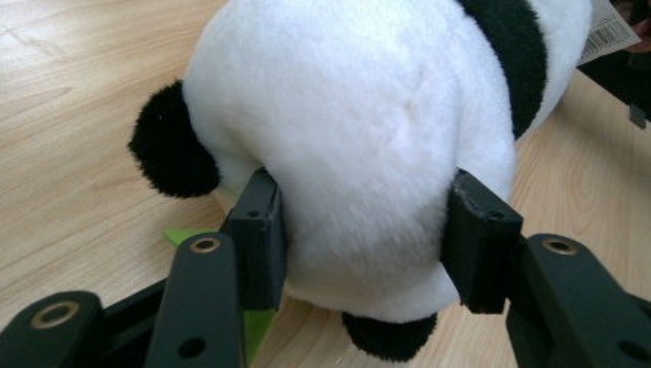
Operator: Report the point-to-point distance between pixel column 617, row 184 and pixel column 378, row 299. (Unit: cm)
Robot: I get 34.3 centimeters.
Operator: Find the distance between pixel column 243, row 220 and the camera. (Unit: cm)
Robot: Pixel column 243, row 220 sits about 7.1 centimeters away.
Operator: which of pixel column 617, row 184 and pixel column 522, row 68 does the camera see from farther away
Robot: Pixel column 617, row 184 is the more distant one.
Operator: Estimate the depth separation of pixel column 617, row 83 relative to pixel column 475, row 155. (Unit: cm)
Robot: 34.2 centimeters farther.
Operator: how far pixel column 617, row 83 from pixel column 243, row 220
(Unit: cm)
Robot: approx 56.8 centimeters
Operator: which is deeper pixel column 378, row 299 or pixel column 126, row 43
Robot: Farther: pixel column 126, row 43
